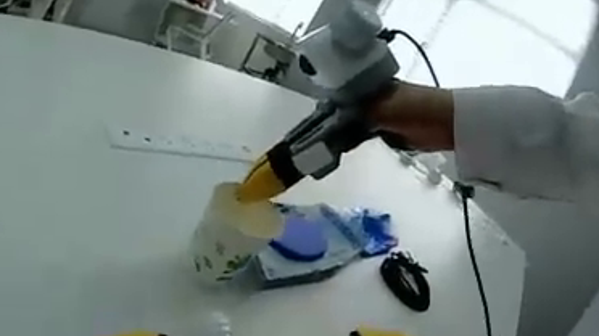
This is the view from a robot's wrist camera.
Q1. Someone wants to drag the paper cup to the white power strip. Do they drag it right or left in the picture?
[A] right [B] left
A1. [B] left

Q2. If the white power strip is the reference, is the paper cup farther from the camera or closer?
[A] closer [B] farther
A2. [A] closer

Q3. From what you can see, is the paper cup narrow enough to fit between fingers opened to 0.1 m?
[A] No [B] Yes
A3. [B] Yes

